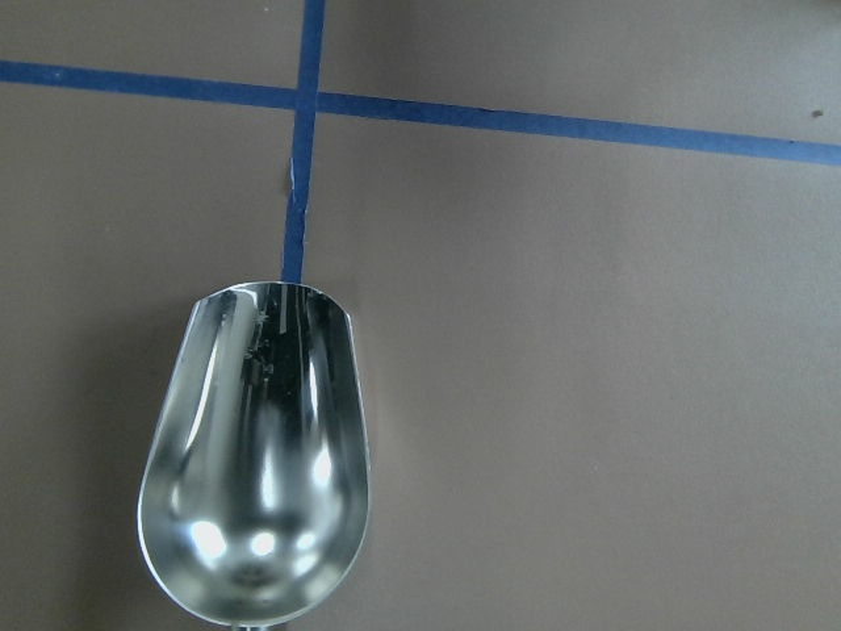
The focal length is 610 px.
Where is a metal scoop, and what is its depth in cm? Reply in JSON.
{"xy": [258, 460], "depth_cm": 27.4}
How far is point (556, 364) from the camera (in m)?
0.31
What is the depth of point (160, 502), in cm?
26.4
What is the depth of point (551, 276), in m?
0.31
